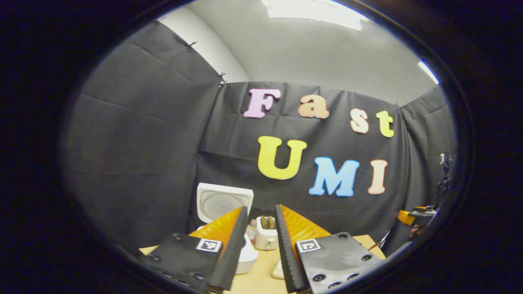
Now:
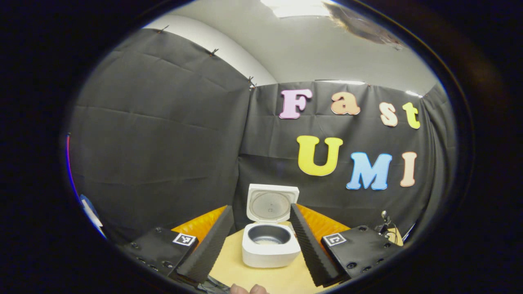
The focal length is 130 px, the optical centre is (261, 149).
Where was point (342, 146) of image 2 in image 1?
[305, 150]
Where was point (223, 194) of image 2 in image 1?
[179, 193]
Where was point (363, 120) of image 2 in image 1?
[331, 124]
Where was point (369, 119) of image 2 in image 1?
[338, 124]
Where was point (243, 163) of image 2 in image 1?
[202, 161]
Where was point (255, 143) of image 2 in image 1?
[215, 141]
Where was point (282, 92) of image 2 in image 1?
[251, 90]
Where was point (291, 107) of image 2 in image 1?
[257, 106]
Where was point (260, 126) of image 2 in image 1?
[222, 124]
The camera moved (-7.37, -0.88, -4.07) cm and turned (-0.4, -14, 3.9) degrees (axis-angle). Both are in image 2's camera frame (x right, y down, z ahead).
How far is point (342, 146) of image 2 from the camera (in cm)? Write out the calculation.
Same point in image 1: (305, 150)
Lens distortion: too large to triangulate
Depth by eye ≈ 86.4 cm
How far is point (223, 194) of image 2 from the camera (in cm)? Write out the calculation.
Same point in image 1: (179, 193)
Lens distortion: too large to triangulate
Depth by eye ≈ 101.7 cm
